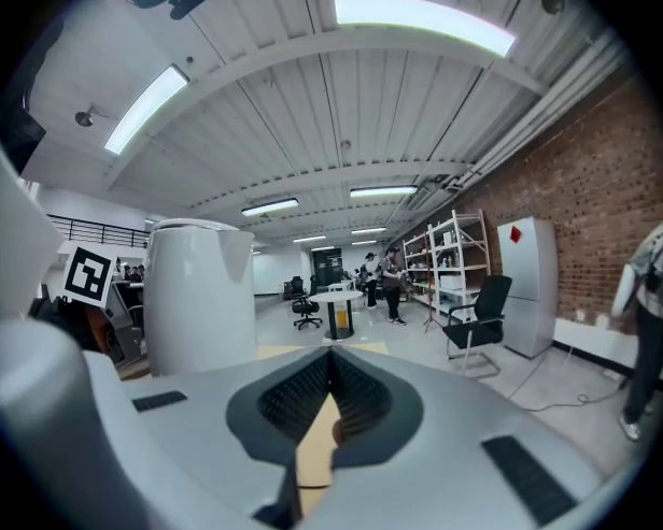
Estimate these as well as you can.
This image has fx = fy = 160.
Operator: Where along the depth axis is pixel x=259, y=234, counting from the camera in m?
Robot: 5.39 metres
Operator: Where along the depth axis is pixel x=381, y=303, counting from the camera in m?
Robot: 4.86 metres
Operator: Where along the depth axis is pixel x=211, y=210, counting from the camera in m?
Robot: 2.87 metres
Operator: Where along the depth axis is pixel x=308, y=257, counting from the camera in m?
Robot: 5.89 metres
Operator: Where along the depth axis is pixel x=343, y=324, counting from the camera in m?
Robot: 3.38 metres
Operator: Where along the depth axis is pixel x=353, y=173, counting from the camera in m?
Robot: 2.49 metres
